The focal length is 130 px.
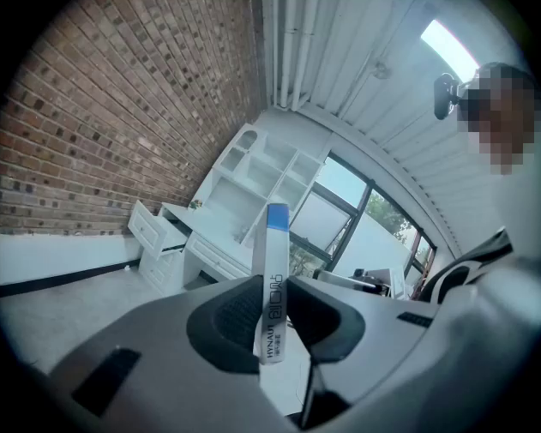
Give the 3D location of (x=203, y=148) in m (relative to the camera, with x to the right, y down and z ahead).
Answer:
(-0.677, -0.684, 1.137)

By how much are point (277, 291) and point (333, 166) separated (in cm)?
223.8

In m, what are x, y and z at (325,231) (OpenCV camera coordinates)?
(0.860, 0.244, 1.935)

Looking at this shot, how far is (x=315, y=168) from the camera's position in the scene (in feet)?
4.43

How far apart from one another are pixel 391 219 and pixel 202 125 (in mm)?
3083

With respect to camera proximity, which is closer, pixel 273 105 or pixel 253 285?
pixel 253 285

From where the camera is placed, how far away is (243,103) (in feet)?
3.86

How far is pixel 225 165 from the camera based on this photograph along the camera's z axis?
4.198ft

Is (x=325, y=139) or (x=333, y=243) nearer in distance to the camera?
(x=325, y=139)

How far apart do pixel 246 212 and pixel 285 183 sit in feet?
1.86

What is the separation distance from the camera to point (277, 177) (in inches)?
57.61

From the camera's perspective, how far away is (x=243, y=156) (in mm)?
1275

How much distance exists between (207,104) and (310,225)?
76.19 inches

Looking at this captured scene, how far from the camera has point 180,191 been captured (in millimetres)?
1179

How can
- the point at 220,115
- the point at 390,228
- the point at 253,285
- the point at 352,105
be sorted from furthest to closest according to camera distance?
the point at 390,228 → the point at 352,105 → the point at 220,115 → the point at 253,285

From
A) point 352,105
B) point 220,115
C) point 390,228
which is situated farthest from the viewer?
point 390,228

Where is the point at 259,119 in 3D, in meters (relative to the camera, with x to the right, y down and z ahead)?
(-0.168, -1.442, 1.653)

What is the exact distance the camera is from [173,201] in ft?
3.80

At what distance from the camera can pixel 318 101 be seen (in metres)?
1.46

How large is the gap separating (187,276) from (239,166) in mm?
1254

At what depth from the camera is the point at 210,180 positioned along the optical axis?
4.414ft

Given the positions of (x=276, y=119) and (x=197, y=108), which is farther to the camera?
(x=276, y=119)

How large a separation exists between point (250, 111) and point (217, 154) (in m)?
0.73
